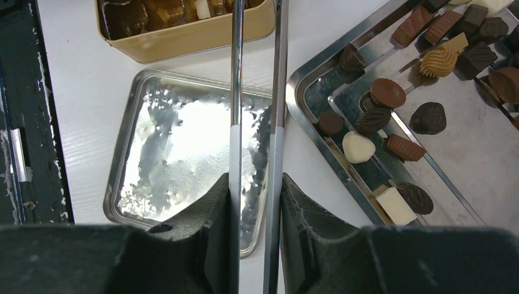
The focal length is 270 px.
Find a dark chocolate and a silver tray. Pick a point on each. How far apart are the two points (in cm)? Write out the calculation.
Dark chocolate: pixel (418, 200), depth ≈ 25.6 cm
Silver tray: pixel (466, 171), depth ≈ 26.4 cm
Difference in the image plane ≈ 5.9 cm
Depth difference = 26.4 - 25.6 = 0.8 cm
Distance = sqrt(difference in the image plane^2 + depth difference^2) = sqrt(5.9^2 + 0.8^2) = 6.0 cm
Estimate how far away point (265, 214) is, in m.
0.290
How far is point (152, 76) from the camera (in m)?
0.315
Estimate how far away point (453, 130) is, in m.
0.267
